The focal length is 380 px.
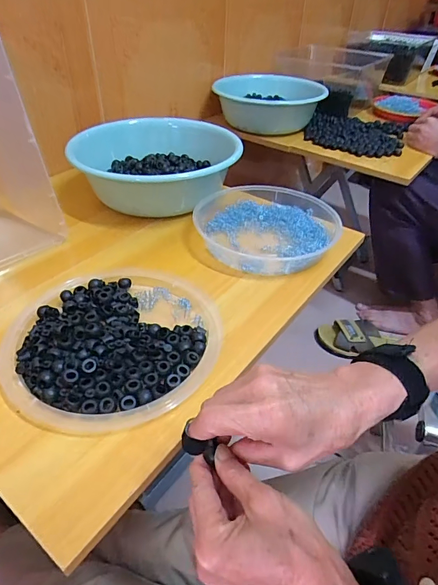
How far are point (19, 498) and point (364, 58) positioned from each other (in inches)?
54.91

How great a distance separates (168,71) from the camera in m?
1.04

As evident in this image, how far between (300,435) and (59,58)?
74.1 cm

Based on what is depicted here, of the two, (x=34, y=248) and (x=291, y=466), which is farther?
(x=34, y=248)

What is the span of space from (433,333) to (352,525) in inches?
8.57

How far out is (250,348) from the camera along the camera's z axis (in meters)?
0.44

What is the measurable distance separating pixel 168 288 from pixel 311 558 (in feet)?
1.16

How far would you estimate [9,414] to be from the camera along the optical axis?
36.9 cm

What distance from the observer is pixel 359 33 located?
1703mm

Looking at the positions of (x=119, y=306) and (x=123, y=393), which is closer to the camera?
(x=123, y=393)

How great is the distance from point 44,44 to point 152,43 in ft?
1.06

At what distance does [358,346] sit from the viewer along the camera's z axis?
1.04 meters

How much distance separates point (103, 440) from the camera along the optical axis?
0.35 meters

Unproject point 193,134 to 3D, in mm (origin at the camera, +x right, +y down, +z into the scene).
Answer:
(-52, -320, 777)

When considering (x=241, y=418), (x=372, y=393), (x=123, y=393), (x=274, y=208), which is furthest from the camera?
(x=274, y=208)

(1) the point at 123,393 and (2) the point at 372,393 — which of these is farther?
(1) the point at 123,393

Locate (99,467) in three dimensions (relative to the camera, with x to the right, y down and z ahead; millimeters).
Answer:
(-105, 153, 335)

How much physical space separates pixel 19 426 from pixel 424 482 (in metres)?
0.39

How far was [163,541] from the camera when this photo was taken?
1.598 ft

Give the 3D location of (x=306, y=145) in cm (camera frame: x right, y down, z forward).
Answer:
(21.5, -36.0, 93.7)

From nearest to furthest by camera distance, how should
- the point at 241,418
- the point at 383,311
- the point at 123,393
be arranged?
the point at 241,418, the point at 123,393, the point at 383,311

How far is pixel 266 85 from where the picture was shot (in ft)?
3.46

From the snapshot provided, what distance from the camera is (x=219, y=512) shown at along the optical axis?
25.3 centimetres
